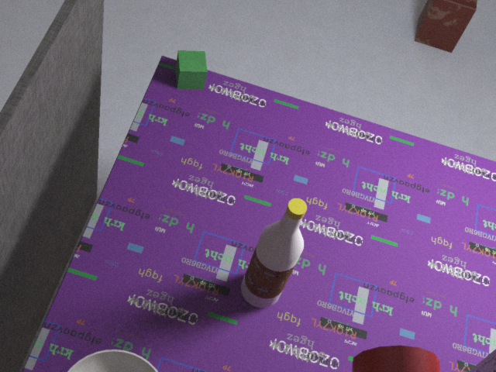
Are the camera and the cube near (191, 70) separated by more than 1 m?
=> yes
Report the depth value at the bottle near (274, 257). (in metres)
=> 1.30
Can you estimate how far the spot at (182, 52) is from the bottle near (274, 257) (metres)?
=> 0.59
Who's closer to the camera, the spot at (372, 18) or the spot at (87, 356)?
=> spot at (87, 356)
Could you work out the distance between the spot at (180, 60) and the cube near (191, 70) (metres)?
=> 0.03
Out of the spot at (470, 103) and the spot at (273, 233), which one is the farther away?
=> spot at (470, 103)
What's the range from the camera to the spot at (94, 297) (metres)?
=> 1.40
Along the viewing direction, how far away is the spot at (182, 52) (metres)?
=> 1.68
